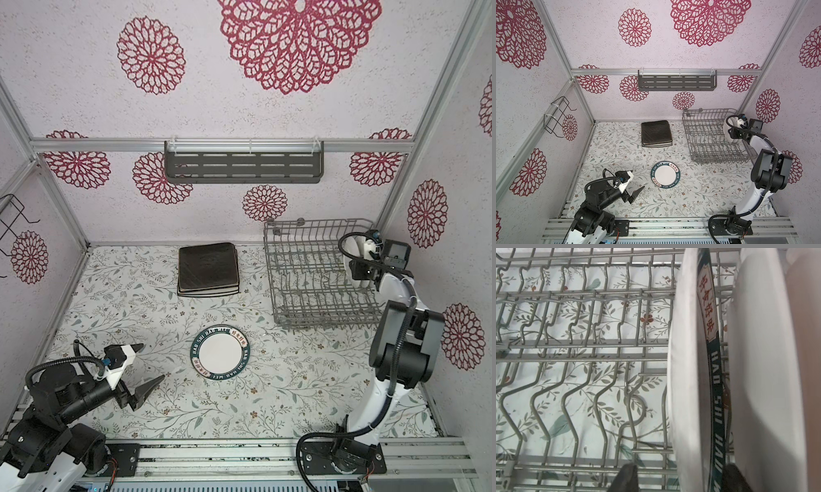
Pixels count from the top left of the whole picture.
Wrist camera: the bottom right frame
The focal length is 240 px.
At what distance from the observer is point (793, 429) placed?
0.220 feet

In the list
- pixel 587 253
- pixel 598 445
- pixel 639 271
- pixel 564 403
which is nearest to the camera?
pixel 598 445

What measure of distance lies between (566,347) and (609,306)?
0.07 m

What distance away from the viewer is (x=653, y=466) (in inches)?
9.10

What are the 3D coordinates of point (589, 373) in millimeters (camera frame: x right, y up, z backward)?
(-73, -2, -267)

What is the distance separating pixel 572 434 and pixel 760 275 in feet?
0.75

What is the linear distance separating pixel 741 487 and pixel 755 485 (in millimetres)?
16

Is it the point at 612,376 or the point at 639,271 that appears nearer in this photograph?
the point at 612,376

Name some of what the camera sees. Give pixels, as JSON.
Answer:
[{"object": "outermost plate", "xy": [687, 355]}]

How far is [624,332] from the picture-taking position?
0.915ft

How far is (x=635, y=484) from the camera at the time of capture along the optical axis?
97mm

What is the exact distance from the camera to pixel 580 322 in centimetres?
29.6

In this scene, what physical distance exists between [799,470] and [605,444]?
7.91 inches

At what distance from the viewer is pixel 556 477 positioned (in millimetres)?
245

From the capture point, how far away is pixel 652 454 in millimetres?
235

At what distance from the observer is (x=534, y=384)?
27.8 cm

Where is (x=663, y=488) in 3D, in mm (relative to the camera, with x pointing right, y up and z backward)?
(6, -95, -222)

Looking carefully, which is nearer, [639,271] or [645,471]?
[645,471]
